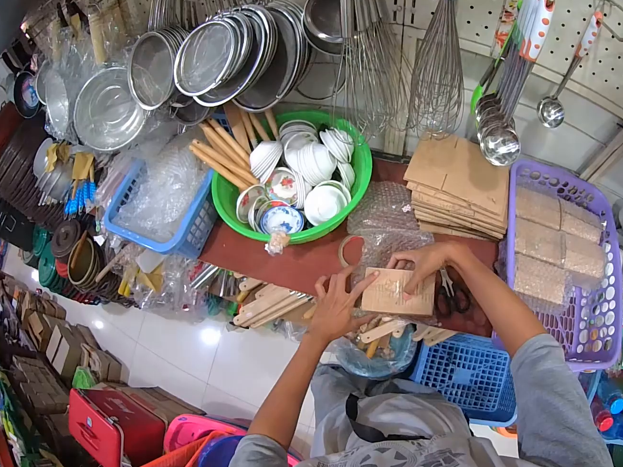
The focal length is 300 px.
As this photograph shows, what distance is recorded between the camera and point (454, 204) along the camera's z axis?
0.513 meters

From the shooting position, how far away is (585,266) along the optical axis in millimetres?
430

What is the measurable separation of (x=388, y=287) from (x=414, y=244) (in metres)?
0.144

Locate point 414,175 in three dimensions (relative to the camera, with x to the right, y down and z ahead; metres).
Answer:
(0.202, -0.118, 0.550)

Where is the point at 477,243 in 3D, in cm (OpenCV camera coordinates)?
(38.4, 2.1, 60.3)

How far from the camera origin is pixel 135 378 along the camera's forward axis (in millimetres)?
1473

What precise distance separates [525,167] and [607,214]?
0.862 ft

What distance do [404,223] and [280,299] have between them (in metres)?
0.539

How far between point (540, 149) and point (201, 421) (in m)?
1.542

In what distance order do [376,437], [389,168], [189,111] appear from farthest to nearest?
[389,168], [189,111], [376,437]

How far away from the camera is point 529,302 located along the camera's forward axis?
0.469 m

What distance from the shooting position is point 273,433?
0.364m

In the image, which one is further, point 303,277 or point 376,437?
point 303,277

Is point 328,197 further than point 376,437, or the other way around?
point 328,197

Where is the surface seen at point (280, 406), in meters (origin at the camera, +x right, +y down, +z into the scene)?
(-0.058, 0.268, 0.404)

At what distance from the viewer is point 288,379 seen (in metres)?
0.437

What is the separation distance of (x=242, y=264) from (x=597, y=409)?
1.034m

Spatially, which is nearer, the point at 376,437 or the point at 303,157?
the point at 376,437

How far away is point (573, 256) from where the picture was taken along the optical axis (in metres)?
0.446

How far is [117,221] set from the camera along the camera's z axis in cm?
64.3

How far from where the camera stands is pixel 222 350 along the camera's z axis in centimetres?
412.0

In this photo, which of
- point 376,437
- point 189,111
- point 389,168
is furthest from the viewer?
point 389,168

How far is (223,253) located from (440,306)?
51.7cm
